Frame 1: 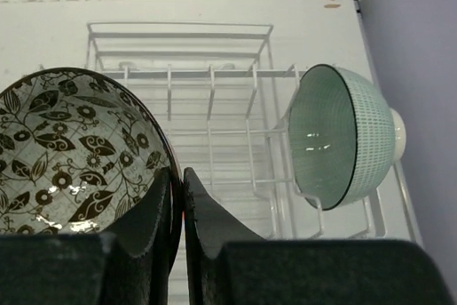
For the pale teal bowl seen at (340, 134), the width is 9.3 centimeters.
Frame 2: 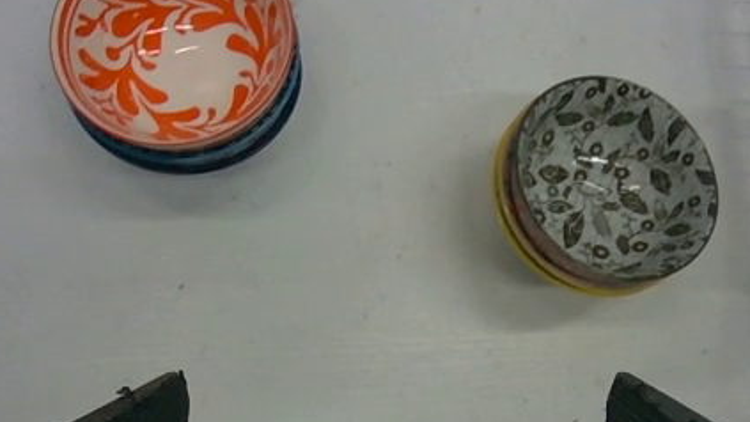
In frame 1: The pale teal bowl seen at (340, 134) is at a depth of 28.5 centimeters.
